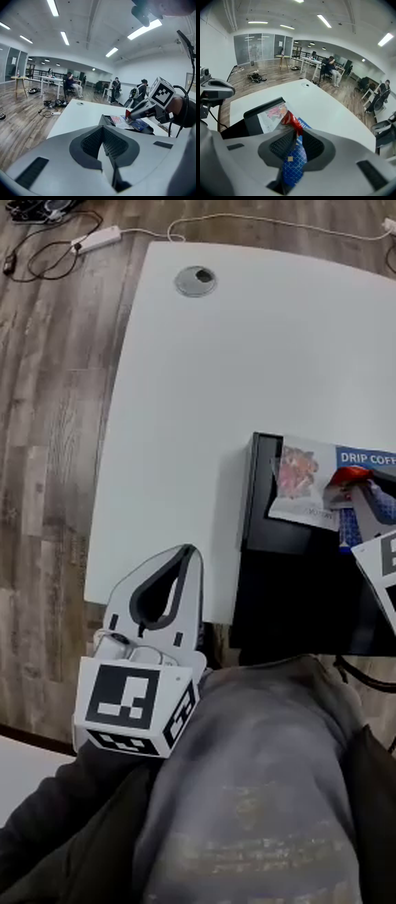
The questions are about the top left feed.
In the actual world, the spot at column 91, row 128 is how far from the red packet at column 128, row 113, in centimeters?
21 cm
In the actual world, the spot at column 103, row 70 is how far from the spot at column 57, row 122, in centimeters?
490 cm
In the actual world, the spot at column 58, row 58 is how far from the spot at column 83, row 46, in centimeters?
196 cm
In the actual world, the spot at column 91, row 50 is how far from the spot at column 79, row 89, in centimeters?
313 cm
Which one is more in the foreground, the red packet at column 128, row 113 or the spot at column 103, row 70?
The red packet at column 128, row 113
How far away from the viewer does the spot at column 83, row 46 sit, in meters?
3.29 m
